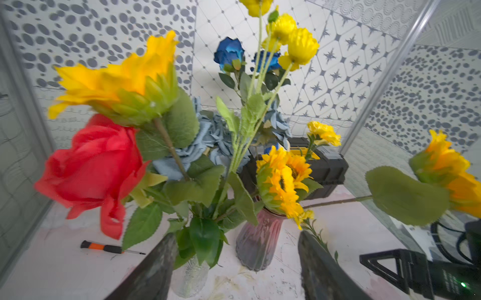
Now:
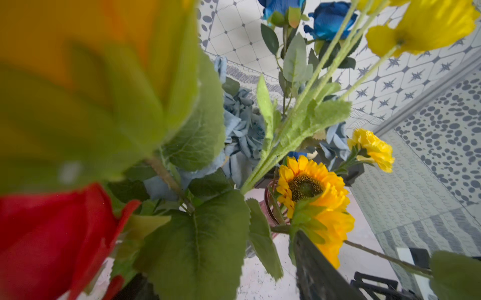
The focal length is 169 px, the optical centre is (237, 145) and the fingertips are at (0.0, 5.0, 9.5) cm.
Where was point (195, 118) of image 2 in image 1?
[181, 116]
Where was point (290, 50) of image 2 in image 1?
[242, 83]
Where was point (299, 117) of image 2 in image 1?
[243, 111]
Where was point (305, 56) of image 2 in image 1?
[252, 85]
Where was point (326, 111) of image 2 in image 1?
[252, 101]
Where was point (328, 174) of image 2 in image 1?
[292, 157]
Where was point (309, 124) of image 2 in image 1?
[251, 114]
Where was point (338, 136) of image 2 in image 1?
[279, 122]
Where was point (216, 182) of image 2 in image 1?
[204, 164]
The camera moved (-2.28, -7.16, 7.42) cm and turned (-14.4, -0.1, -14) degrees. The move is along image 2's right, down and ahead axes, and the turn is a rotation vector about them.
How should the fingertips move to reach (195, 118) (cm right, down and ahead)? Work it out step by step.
Match in image 1: (181, 116)
Lens distortion: small
Without the rotation = (181, 116) rotated by (14.4, 0.1, 14) degrees = (191, 55)
Disparity in y = 55 - 118 = -63 px
Pixels from centre = 55 - 145 = -90 px
Depth = (focal length × move down - pixels from centre × move ahead) / disparity = (169 × (-7.16) - (-90) × 7.42) / (-63) = (-1210.04 - (-667.8)) / (-63) = -542.24 / (-63) = 8.6 cm
Right of the camera = (x - centre x) × depth / focal length = (195 - 237) × 8.6 / 169 = -2.1 cm
Down from the camera = (y - centre y) × depth / focal length = (118 - 145) × 8.6 / 169 = -1.4 cm
From the fingertips = (right, down, depth) - fingertips = (-2.1, -1.4, 8.6) - (0.0, 5.0, 9.5) = (-2.1, -6.4, -0.9) cm
Between the fingers? no
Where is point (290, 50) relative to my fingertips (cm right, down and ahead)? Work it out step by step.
Match in image 1: (242, 83)
Lens distortion: small, but non-square pixels can throw off triangulation
Estimated depth ≈ 22.5 cm
Right of the camera ≈ 7.1 cm
Down from the camera ≈ -11.9 cm
From the fingertips = (right, down, depth) - fingertips = (7.1, -11.9, 22.5) - (0.0, 5.0, 9.5) = (7.1, -16.9, 13.0) cm
Between the fingers? no
